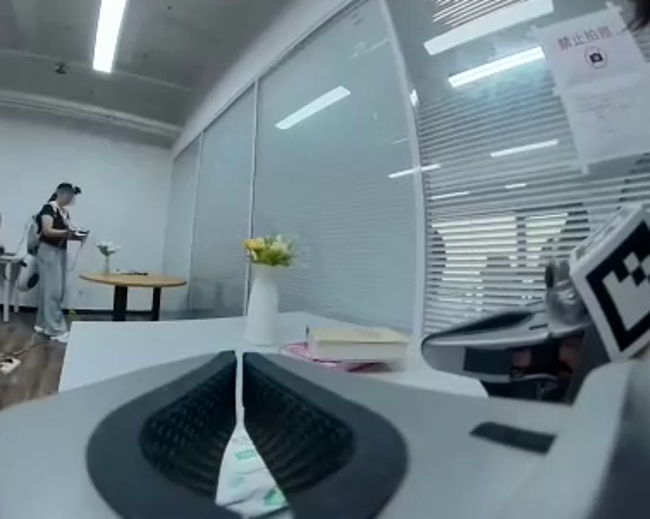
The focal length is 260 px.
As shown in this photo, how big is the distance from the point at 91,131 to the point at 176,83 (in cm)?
153.9

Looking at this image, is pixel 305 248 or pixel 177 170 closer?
pixel 305 248

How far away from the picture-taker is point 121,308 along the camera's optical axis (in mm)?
1783

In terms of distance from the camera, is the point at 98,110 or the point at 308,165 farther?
the point at 98,110

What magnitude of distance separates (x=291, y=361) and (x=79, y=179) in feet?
13.518

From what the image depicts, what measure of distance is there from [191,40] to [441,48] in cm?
314.8

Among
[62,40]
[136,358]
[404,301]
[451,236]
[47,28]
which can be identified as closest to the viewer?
[136,358]

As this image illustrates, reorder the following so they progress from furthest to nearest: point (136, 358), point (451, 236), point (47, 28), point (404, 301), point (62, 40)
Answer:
point (62, 40)
point (47, 28)
point (404, 301)
point (451, 236)
point (136, 358)

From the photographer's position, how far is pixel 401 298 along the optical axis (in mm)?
1036

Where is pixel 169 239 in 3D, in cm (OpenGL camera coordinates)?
(-207.6, 23.5, -306.9)

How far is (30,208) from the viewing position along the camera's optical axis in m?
1.881

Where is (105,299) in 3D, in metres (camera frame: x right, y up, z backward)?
(-2.986, -0.683, -2.786)

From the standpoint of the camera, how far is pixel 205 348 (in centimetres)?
63.0

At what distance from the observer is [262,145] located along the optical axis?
1674mm

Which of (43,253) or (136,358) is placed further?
(43,253)

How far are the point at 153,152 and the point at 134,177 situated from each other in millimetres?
547

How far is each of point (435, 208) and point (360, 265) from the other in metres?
0.384

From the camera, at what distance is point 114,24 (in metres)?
1.151

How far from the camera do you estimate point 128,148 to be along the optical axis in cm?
287.3

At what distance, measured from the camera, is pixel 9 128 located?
58.57 inches

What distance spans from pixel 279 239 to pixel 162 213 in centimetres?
345.9

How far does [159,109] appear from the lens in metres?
3.092

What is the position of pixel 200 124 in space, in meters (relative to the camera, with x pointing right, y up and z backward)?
(-1.382, 1.594, -2.526)
